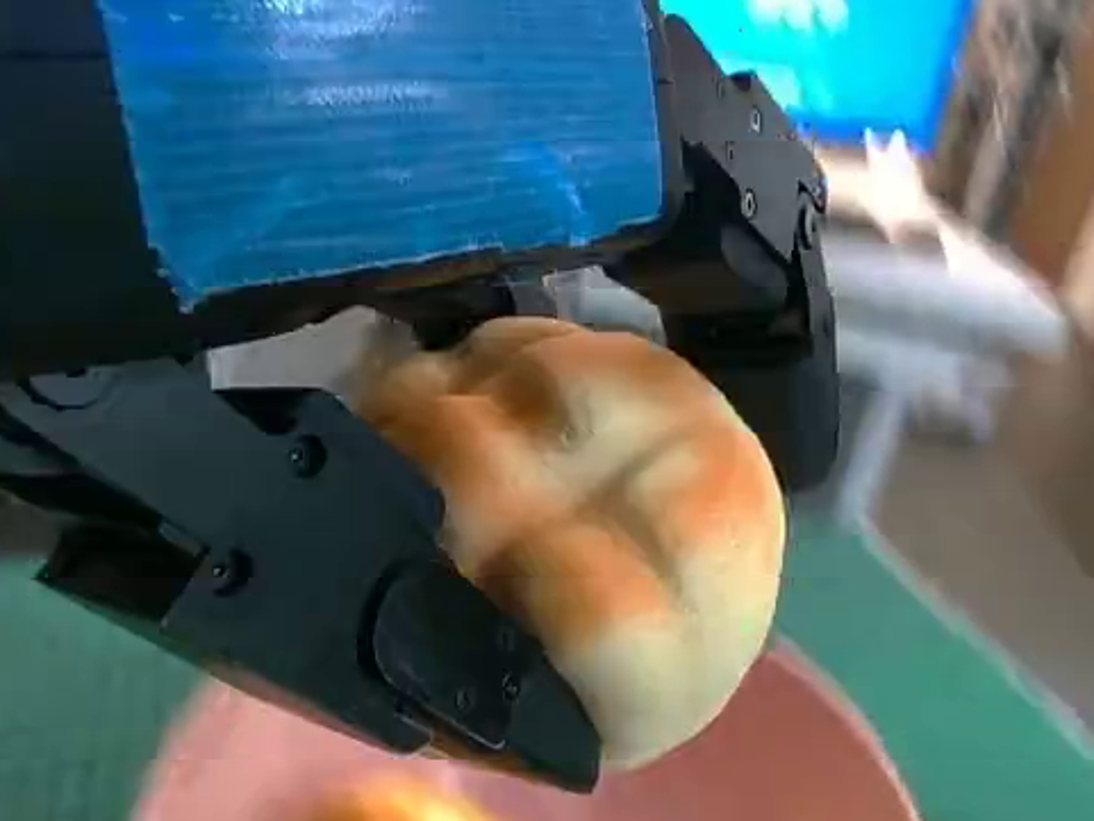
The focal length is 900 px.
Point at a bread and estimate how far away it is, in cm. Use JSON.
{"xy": [612, 496], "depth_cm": 11.8}
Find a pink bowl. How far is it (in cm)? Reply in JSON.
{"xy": [785, 808], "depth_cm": 28.5}
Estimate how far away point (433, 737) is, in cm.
9.7
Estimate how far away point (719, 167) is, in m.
0.115
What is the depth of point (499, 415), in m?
0.122
